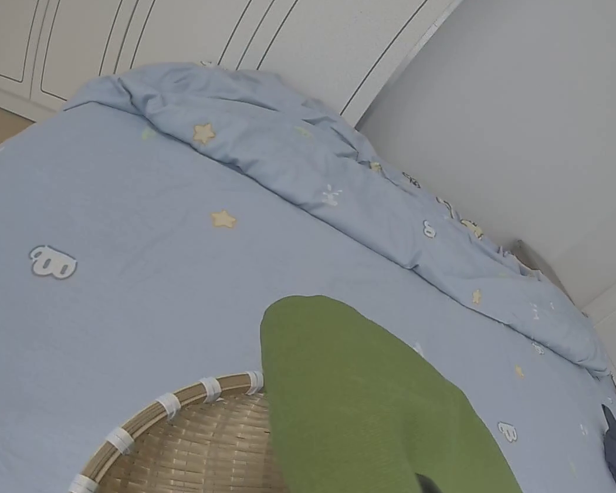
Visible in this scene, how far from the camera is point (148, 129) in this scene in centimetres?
47.9

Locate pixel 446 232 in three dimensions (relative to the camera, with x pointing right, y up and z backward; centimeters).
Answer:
(30.8, 4.0, -64.8)

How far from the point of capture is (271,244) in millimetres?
416

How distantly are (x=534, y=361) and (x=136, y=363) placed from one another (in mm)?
777

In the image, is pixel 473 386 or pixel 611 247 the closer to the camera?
pixel 473 386

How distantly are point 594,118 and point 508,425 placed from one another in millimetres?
1696

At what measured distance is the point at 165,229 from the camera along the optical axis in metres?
0.35

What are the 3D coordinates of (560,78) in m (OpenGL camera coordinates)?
(1.111, 0.887, -1.077)

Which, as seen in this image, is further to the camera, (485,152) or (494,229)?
(494,229)

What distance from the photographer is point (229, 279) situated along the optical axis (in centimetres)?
33.9

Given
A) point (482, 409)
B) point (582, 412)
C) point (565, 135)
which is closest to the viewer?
point (482, 409)

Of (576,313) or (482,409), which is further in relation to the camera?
(576,313)

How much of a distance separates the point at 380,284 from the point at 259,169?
10.47 inches

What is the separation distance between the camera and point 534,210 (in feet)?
4.84

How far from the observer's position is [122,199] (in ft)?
1.15

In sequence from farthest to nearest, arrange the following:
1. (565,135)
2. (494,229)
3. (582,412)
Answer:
(494,229)
(565,135)
(582,412)

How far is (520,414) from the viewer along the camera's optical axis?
1.254 feet

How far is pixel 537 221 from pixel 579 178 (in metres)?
0.36

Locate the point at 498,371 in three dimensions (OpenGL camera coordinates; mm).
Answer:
(344, -222, -447)

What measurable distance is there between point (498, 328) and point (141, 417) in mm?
685

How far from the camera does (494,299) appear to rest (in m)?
0.59

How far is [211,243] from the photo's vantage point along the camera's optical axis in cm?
36.5

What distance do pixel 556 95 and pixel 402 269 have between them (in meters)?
1.41
